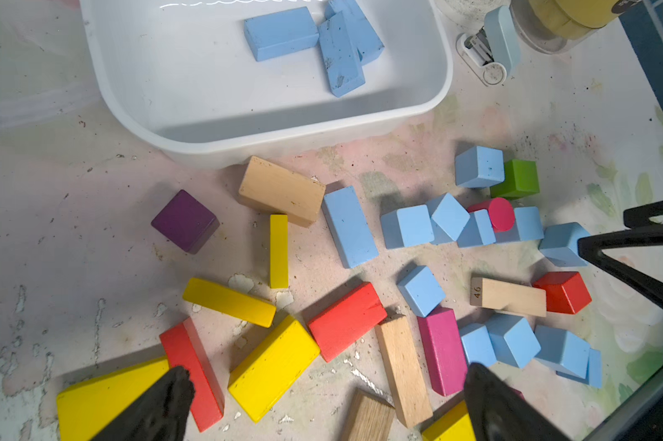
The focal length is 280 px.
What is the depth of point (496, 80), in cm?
31.0
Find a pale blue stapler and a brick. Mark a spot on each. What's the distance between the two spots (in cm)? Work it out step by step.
Pale blue stapler: pixel (493, 45), depth ≈ 29.1 cm
Brick: pixel (347, 227), depth ≈ 22.9 cm
Difference in the image plane ≈ 23.3 cm
Depth difference = 29.1 - 22.9 = 6.2 cm
Distance = √(difference in the image plane² + depth difference²) = √(23.3² + 6.2²) = 24.1 cm
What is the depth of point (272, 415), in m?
0.20
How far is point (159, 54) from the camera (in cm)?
22.4
